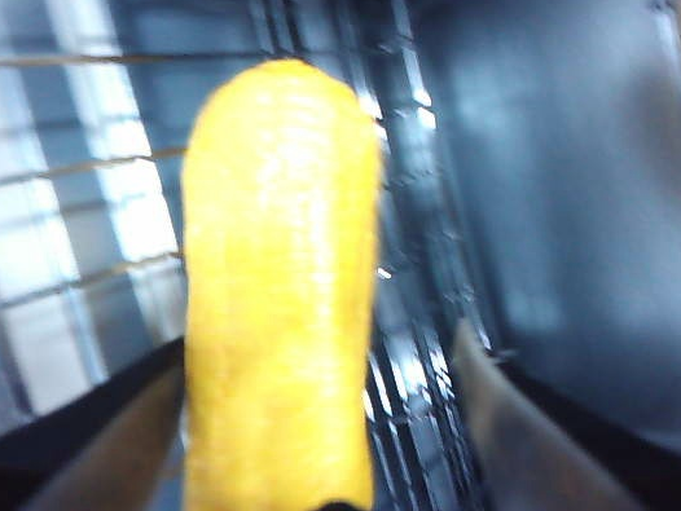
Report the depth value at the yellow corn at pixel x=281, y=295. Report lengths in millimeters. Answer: 109 mm
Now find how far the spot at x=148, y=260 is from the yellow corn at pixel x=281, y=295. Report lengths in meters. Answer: 0.10 m
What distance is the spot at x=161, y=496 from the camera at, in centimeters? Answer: 20 cm
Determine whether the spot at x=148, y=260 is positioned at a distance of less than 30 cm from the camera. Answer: yep
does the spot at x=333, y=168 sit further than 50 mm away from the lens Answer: yep
